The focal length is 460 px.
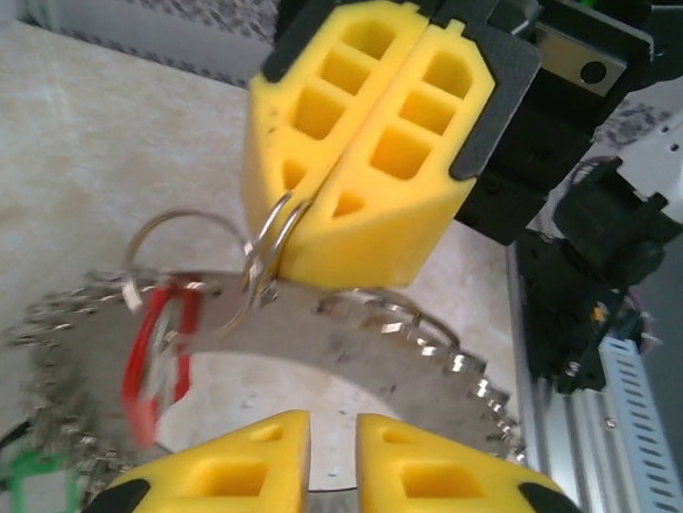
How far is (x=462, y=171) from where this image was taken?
0.089 m

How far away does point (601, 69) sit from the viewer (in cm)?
12.1

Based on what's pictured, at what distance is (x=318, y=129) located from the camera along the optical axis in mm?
98

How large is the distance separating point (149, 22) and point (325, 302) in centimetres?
75.1

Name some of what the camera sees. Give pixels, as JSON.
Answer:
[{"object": "red tag", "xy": [156, 356]}, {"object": "small split ring", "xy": [269, 243]}, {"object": "green tag", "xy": [35, 497]}]

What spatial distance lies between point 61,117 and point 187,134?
14.0 centimetres

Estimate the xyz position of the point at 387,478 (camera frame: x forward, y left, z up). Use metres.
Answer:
(0.064, -0.007, -0.032)

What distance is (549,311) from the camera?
1.471ft

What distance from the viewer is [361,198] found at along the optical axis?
8.6cm

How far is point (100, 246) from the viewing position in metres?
0.403

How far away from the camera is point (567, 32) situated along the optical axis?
0.122m

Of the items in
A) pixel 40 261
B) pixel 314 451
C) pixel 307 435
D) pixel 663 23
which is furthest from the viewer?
pixel 40 261

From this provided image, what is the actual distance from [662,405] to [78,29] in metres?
0.912

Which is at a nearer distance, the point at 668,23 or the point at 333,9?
the point at 333,9

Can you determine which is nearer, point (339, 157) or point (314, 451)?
point (339, 157)

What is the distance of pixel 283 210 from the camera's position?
0.276ft

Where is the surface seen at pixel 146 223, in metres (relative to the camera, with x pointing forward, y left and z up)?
(0.434, 0.187, 0.032)
